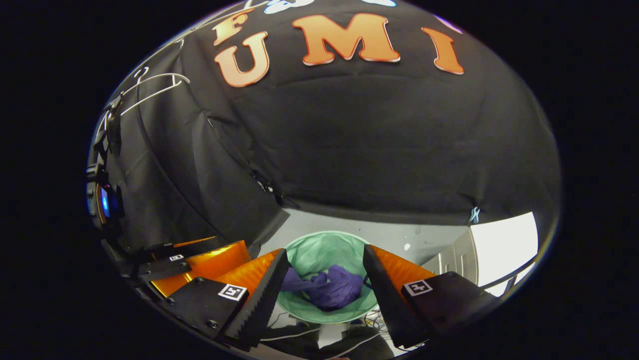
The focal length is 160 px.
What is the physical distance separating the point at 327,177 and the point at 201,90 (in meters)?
0.915

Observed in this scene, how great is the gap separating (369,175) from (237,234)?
1.060 m

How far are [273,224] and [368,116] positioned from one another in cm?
114.7

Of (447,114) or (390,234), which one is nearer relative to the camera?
(447,114)

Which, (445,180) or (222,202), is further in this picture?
(222,202)

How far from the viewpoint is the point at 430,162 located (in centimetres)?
61.8

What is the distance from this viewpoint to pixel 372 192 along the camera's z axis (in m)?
0.863

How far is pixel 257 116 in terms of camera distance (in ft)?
2.277

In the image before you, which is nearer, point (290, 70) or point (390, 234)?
point (290, 70)

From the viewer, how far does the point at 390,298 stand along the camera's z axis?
0.066 metres

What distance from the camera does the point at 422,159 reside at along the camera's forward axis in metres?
0.626

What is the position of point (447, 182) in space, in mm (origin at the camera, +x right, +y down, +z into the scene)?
(663, -10, 655)

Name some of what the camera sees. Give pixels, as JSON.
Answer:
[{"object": "bare white hanger", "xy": [174, 80]}, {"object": "hamper", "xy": [344, 245]}, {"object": "white panel", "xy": [499, 245]}]

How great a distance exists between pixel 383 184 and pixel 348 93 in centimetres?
53.7

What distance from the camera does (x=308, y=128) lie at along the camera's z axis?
0.682 metres

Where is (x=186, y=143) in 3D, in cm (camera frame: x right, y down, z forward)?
(-76.9, -26.4, 65.3)

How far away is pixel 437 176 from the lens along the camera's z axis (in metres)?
0.656

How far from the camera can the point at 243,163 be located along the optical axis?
972mm
